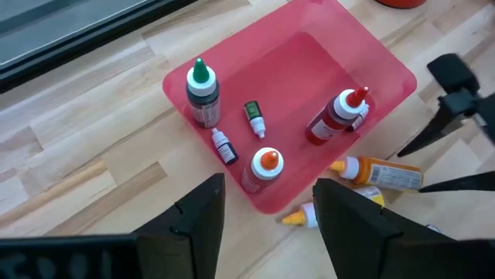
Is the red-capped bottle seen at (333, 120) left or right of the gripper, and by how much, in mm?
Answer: Right: 76 millimetres
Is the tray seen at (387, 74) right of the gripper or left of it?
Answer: Right
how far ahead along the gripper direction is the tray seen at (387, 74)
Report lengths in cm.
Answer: Roughly 24.4 centimetres
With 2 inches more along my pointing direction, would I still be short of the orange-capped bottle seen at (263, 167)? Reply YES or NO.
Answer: YES
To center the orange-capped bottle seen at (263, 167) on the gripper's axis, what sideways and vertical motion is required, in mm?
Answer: Right: 2 millimetres / down: 41 millimetres
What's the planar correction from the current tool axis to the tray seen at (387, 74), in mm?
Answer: Right: 171 millimetres / up: 27 millimetres
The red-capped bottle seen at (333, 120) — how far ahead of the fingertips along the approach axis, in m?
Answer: Roughly 0.155 metres
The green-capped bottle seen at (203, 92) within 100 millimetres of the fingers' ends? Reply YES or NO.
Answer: NO
